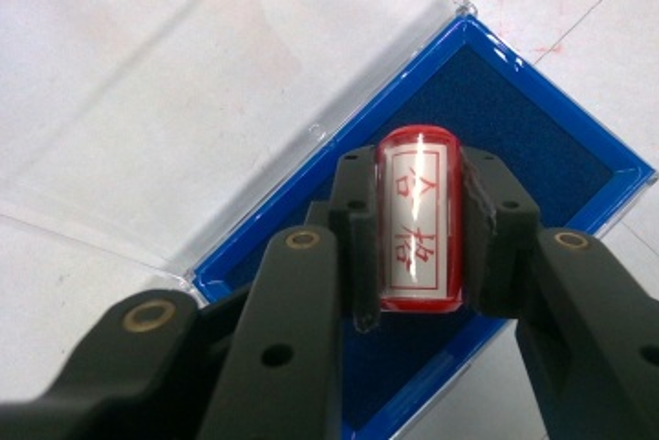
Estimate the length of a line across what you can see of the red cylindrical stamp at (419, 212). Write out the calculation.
Real size ≈ 4.9 cm
Opposite edges: (418, 125), (422, 310)
Apparent size = √((422 − 418)² + (310 − 125)²) = 185 px
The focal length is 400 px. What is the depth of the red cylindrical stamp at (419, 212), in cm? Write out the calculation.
Depth = focal length × real size ÷ apparent size = 400 × 4.9 ÷ 185 = 10.6 cm
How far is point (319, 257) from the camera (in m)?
0.075
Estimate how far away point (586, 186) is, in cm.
12.6
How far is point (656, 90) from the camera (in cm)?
14.3
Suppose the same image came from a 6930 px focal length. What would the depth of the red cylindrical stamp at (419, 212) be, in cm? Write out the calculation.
Depth = focal length × real size ÷ apparent size = 6930 × 4.9 ÷ 185 = 183.6 cm
